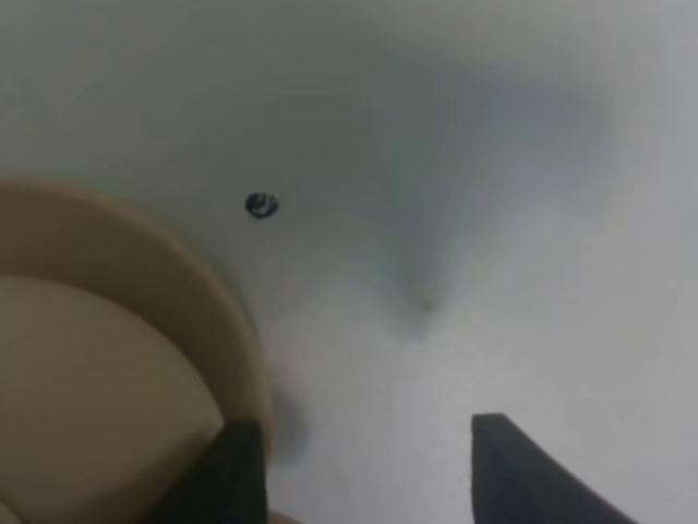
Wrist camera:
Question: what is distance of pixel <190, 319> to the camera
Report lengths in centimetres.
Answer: 15.1

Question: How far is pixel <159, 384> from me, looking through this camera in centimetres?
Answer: 15.2

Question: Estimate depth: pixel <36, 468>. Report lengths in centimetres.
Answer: 15.3

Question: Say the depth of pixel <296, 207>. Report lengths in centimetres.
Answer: 15.0

